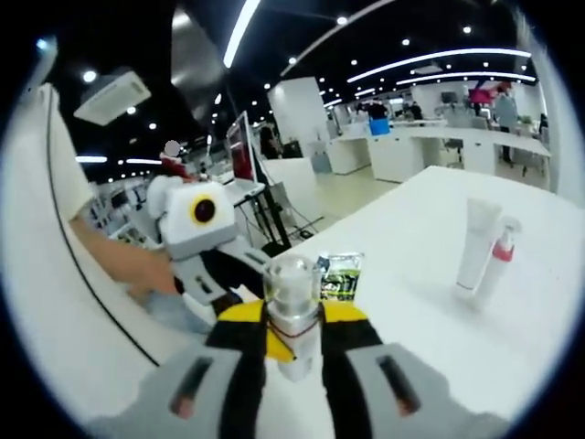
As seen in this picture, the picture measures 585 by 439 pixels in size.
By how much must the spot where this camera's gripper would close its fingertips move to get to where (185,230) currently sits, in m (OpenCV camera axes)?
(-0.103, -0.045, 0.016)

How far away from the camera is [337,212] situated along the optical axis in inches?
91.34

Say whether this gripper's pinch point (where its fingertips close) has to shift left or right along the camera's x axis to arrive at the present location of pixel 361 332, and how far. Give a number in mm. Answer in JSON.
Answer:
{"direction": "right", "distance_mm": 19}

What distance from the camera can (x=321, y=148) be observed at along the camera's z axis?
12.979 feet

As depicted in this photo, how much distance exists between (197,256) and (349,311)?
0.14 meters

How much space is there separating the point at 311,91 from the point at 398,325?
4930 mm

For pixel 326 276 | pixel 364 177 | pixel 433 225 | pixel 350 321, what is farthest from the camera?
pixel 364 177

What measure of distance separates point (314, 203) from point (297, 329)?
2.15 m

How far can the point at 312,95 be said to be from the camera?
3974mm

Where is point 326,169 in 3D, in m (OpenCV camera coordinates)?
(0.715, -1.045, 4.048)

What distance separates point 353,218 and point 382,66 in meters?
5.41

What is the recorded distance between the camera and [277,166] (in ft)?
6.92

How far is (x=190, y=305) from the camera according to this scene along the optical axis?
0.13m

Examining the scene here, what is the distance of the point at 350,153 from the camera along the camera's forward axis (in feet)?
11.48

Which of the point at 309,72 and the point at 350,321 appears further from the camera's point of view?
the point at 309,72

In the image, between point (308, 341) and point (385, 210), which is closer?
point (308, 341)

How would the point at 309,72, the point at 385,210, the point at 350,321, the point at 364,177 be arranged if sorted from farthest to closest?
the point at 309,72 > the point at 364,177 > the point at 385,210 > the point at 350,321

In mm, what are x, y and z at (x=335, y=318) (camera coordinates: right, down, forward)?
(20, 50, 83)

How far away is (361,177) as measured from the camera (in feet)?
10.80

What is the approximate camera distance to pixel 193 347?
57 millimetres

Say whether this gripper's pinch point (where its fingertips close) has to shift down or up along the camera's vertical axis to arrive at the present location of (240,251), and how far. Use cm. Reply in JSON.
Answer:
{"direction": "up", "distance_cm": 2.3}

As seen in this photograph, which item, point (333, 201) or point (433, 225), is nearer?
point (433, 225)

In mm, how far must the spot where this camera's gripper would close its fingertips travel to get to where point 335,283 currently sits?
285

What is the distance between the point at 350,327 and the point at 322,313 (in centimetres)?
1.9

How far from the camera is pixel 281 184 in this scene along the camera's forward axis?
77.42 inches

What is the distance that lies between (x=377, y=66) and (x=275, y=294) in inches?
227.42

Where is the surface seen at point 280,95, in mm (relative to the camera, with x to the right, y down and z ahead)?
(-329, -2912, 3898)
